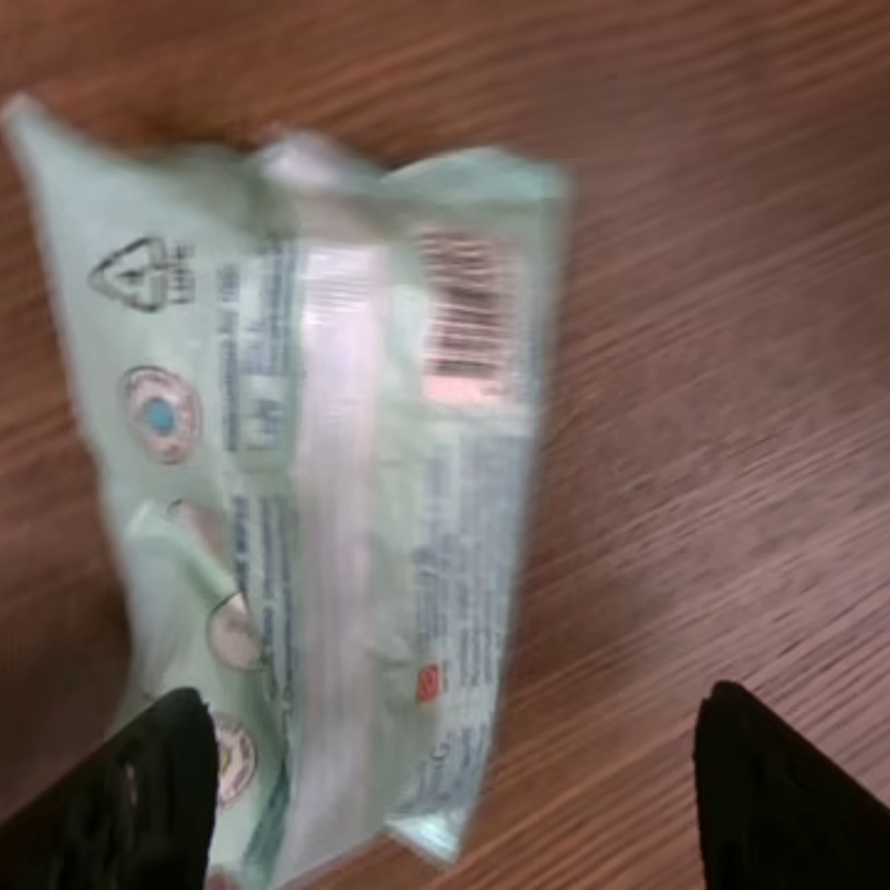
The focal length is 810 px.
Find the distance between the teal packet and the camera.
10.4 cm

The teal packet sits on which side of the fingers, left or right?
left

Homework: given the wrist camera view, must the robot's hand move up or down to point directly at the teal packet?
up

